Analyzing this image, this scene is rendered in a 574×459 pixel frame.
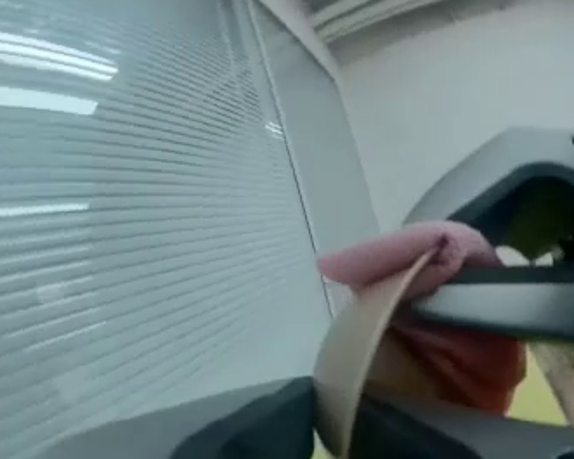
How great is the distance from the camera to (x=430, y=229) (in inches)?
3.30

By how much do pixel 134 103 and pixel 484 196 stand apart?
561 millimetres

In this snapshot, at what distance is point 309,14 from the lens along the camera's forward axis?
1665 mm

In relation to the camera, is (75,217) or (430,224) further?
(75,217)

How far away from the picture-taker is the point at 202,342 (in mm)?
445

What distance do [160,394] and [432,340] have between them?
42.2 cm

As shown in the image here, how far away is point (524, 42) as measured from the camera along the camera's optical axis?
127.9cm

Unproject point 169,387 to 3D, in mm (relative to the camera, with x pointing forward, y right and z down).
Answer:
(365, -196, 249)

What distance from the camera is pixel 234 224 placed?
0.602 metres

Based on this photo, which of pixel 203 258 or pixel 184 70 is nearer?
pixel 203 258

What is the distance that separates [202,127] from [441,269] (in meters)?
0.618

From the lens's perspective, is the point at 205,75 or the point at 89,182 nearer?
the point at 89,182

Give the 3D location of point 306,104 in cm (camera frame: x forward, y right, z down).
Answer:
(116.6, 8.1, -58.4)

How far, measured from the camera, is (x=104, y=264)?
13.58 inches

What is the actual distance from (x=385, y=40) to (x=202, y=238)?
218.4 cm

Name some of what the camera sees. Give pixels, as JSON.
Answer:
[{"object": "tan bowl", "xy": [358, 350]}]

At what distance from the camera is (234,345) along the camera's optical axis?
0.505 metres

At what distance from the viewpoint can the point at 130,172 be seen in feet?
1.363
